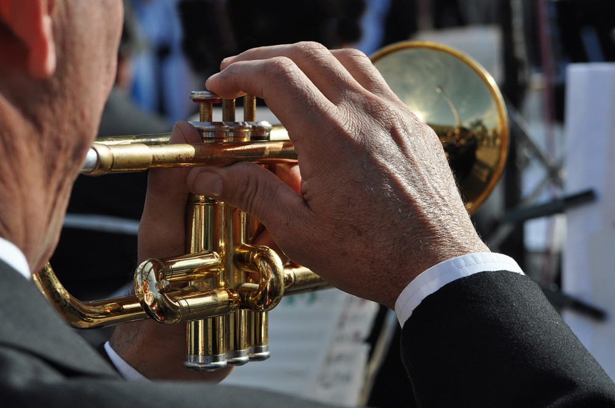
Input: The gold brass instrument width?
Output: About 14.3 cm
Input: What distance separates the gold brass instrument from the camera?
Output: About 76.9 cm
